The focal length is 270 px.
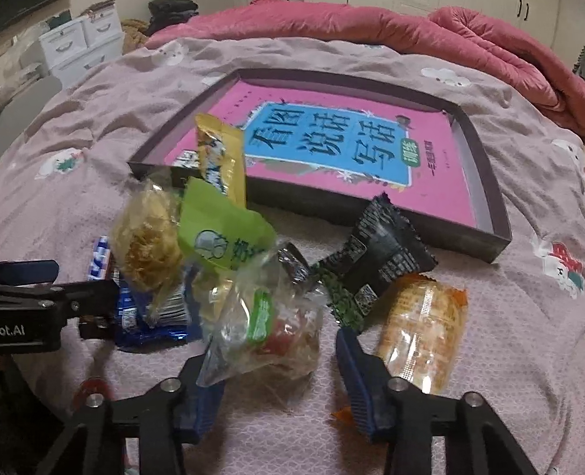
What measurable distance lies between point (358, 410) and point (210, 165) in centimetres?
14.4

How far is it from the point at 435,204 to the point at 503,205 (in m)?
0.058

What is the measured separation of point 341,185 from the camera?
203 mm

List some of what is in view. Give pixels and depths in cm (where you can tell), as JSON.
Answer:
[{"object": "clear snack bag", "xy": [271, 334]}, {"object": "tray", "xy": [493, 204], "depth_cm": 16.9}, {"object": "bed", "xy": [528, 352]}]

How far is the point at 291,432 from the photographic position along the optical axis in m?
0.099

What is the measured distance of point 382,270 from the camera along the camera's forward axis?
0.128m

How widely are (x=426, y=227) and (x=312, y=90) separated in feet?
0.827

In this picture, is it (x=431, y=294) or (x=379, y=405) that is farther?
(x=431, y=294)

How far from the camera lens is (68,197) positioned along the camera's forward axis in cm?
20.5

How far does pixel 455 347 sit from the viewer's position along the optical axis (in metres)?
0.108

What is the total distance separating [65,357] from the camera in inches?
4.76

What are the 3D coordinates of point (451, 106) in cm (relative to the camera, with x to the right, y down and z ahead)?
(20.0, -17.0, 26.5)

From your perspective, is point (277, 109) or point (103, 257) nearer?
point (103, 257)

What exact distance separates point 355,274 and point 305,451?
0.093 meters

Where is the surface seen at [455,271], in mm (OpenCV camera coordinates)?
(109, 20, 153)

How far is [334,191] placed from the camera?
0.156 m

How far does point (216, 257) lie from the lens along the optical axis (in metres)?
0.117

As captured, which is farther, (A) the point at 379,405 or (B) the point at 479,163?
(B) the point at 479,163
